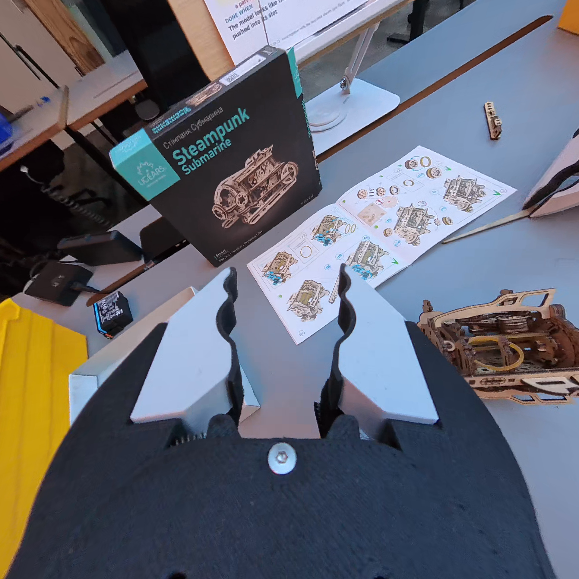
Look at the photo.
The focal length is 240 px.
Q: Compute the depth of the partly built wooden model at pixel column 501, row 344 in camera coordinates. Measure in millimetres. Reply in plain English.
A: Roughly 153mm.
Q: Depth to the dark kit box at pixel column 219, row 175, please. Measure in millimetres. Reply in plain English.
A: Roughly 266mm from the viewpoint.
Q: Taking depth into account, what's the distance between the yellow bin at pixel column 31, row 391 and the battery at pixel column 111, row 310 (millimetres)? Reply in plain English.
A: Estimated: 124mm.
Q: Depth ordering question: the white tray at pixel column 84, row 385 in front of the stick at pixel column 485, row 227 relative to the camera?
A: No.
